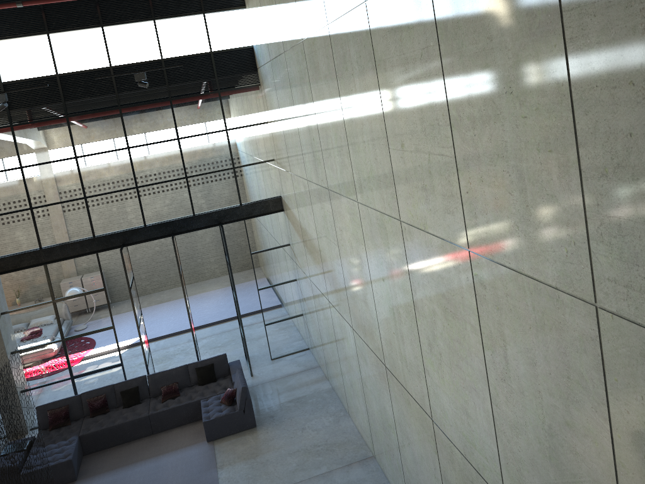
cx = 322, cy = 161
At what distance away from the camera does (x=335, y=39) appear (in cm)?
675

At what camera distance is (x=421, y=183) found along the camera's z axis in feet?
16.8

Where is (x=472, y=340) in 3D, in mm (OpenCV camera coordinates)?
(1292, 1542, 4752)

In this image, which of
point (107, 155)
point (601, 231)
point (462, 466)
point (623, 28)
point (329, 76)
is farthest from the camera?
point (107, 155)

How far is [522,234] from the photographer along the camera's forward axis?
12.2 feet

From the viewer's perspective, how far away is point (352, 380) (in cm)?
957

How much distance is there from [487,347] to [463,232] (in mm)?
954

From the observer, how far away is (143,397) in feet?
37.7

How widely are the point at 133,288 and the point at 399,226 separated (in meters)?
8.50

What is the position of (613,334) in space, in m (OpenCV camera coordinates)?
(1.61, 0.96, 3.05)

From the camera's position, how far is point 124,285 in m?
19.8

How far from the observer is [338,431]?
10.0 m

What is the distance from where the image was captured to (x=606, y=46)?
2.70 m

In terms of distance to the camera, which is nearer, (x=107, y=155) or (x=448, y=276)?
(x=448, y=276)

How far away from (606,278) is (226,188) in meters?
10.4

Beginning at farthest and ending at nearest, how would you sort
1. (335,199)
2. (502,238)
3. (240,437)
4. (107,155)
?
(107,155) → (240,437) → (335,199) → (502,238)

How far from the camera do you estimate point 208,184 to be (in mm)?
12585

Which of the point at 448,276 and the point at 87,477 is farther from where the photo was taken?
the point at 87,477

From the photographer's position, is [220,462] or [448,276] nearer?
[448,276]

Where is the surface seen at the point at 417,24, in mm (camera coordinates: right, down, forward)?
(789, -1127, 4571)

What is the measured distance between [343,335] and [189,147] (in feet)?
18.1

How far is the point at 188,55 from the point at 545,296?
33.6 ft

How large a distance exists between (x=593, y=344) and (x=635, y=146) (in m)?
1.28
